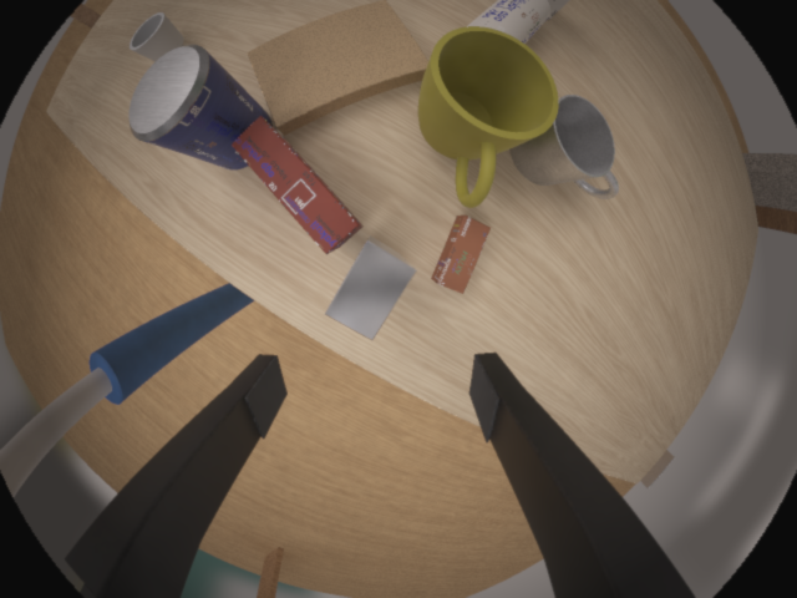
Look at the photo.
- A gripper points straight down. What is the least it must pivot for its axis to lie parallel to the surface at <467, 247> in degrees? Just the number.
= 90
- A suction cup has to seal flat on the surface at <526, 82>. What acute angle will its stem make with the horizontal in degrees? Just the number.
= 1
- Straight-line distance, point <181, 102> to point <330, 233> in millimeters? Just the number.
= 123
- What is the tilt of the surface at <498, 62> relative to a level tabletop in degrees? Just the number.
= 88
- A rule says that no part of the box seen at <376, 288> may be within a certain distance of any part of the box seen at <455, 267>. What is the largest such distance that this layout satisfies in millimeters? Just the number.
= 35
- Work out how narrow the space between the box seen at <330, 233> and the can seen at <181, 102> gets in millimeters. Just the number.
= 9
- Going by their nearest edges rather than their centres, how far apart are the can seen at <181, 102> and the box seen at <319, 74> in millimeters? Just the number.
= 5
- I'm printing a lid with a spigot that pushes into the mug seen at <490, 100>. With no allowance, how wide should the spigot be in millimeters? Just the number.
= 80
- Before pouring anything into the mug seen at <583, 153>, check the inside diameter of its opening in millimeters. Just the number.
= 68
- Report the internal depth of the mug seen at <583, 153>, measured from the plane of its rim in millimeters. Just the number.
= 71
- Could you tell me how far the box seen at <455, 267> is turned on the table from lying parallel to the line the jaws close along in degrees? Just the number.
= 67
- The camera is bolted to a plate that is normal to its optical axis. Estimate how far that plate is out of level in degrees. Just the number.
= 16
